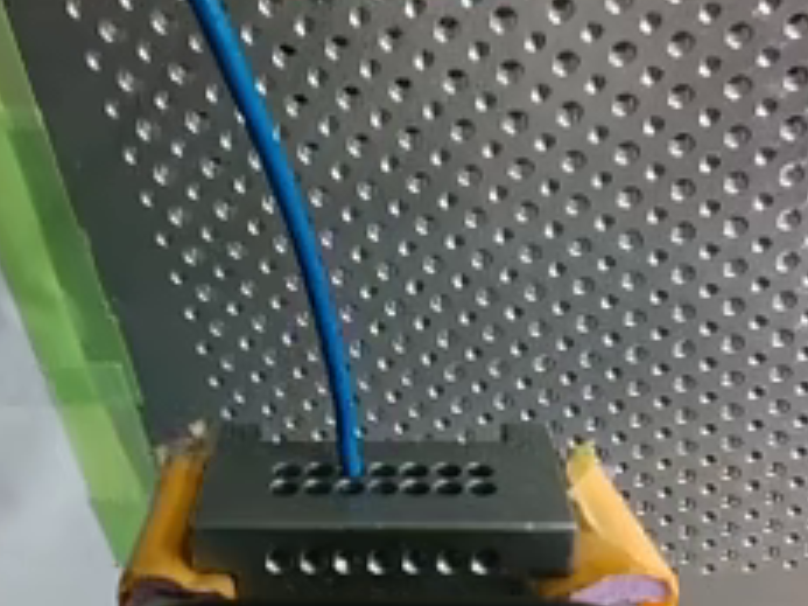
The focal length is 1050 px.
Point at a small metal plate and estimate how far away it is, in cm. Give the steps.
Location: (452, 523)
Opposite edges: (197, 511), (571, 511)
Apparent size = 571 - 197 = 374 px
Actual size ≈ 4.1 cm
Distance = focal length × actual size / apparent size = 1050 × 4.1 / 374 = 11.5 cm
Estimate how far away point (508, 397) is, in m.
0.487
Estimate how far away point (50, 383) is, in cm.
49.9
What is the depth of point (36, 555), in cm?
58.4
